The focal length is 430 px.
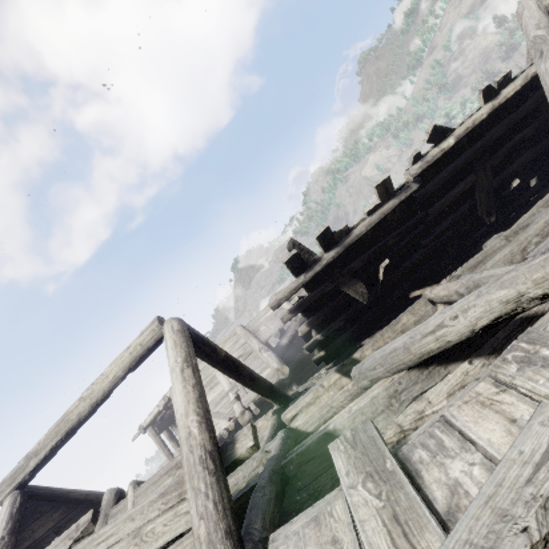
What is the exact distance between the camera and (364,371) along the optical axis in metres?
6.48

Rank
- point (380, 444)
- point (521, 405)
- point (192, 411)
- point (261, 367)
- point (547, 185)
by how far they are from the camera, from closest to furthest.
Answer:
point (521, 405)
point (380, 444)
point (192, 411)
point (547, 185)
point (261, 367)

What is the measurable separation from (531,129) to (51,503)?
1338 cm

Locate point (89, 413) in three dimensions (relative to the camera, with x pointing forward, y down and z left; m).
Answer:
(8.28, 2.76, 3.68)

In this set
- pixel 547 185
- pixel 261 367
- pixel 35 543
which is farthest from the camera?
pixel 261 367

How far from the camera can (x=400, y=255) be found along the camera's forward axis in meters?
10.6

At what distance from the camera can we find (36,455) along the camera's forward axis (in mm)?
8297

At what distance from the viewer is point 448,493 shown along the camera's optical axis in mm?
2832

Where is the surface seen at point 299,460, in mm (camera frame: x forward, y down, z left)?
(5947, 2564, -322)

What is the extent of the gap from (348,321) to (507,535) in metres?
9.05

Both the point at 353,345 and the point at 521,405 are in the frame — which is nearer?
the point at 521,405

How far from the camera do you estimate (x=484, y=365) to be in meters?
5.82

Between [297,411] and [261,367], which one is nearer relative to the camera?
[297,411]

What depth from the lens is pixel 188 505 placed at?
176 inches

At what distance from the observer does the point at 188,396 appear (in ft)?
19.3

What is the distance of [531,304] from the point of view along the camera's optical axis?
424 cm

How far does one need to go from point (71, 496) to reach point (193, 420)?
6.13m

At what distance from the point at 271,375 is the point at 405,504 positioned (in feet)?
46.8

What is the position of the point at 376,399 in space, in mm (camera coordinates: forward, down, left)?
(5947, 1702, -1374)

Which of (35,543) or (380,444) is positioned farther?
(35,543)

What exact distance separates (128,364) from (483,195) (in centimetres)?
873

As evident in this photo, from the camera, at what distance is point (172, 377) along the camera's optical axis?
645 centimetres

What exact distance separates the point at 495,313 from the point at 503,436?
72.8 inches
